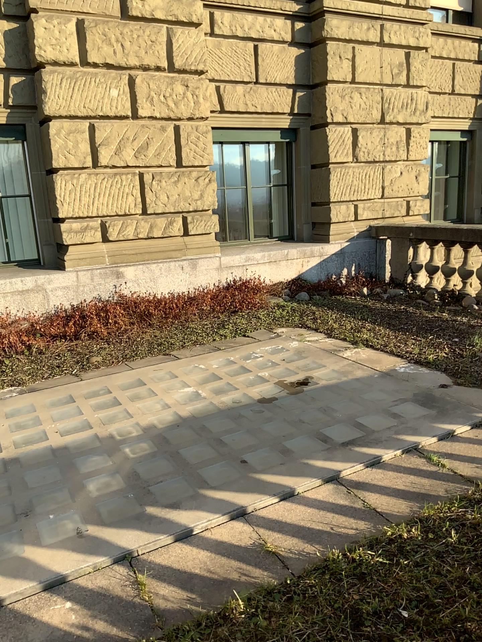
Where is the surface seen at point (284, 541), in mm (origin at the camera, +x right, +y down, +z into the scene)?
(170, 887, 2070)

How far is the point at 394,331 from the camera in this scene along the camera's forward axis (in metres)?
4.60

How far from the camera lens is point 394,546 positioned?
1978mm

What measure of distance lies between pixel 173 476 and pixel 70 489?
477 millimetres

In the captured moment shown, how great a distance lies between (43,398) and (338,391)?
200cm

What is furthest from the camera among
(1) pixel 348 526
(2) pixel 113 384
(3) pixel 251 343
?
(3) pixel 251 343

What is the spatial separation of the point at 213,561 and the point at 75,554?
0.53 m

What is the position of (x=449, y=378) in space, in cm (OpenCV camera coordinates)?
(138, 43, 351)

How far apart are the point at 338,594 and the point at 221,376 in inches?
84.0

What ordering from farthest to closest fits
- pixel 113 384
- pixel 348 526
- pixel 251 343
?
pixel 251 343 → pixel 113 384 → pixel 348 526

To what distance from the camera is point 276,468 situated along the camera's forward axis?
256 centimetres

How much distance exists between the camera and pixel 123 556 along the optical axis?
2.02 m

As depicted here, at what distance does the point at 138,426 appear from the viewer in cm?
310

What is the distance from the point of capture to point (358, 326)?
4793 millimetres

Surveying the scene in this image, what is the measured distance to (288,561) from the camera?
1968 millimetres

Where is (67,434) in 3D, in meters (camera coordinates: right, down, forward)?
(-1.00, 0.69, 3.08)

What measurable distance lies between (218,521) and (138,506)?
371 millimetres

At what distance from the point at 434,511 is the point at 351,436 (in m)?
0.71

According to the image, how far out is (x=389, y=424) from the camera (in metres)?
2.93

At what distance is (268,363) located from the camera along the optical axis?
3.99m

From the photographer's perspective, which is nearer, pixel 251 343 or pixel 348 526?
pixel 348 526

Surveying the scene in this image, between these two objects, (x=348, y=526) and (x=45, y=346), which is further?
(x=45, y=346)
